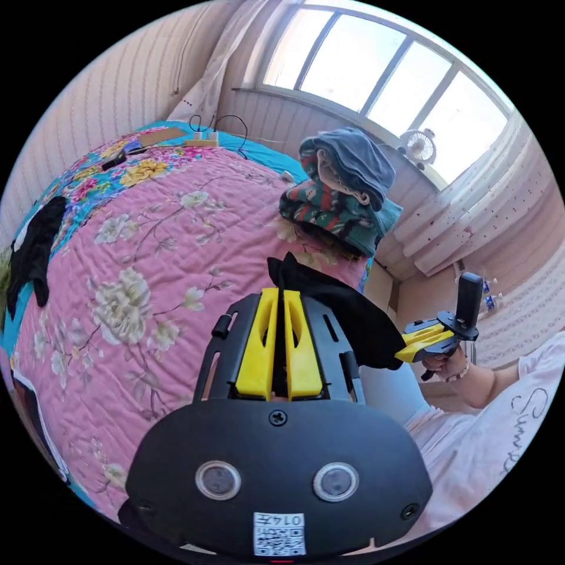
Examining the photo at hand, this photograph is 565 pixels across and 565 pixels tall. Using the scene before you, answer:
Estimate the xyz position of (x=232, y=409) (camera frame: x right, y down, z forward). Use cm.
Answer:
(-1.9, 4.3, 4.8)

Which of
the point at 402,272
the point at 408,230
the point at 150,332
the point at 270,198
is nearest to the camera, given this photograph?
the point at 150,332

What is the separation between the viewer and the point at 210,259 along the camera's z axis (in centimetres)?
41.3

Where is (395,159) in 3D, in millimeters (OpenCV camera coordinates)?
(875, -1018, 889)

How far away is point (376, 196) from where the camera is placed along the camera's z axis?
33.6cm

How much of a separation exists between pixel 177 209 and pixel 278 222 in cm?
34.5

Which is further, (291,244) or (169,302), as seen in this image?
(291,244)

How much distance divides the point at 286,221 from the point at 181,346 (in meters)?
0.490

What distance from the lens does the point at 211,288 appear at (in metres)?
0.378

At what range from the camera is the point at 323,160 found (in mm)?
349

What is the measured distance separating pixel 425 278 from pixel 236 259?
1788 millimetres

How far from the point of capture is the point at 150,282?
336 mm

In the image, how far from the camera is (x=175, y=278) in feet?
1.187

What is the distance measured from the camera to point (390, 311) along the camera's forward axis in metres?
1.485

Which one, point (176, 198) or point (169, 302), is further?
point (176, 198)

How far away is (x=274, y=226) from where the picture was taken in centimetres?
52.4

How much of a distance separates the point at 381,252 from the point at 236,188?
157.0 centimetres

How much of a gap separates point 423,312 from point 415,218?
2.688 feet

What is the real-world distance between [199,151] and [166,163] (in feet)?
0.684

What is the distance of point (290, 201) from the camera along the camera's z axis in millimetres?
523

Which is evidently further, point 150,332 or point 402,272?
point 402,272

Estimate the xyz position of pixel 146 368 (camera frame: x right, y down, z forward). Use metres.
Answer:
(-0.299, 0.173, 0.260)

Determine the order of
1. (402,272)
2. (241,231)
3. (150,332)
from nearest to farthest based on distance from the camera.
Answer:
(150,332), (241,231), (402,272)
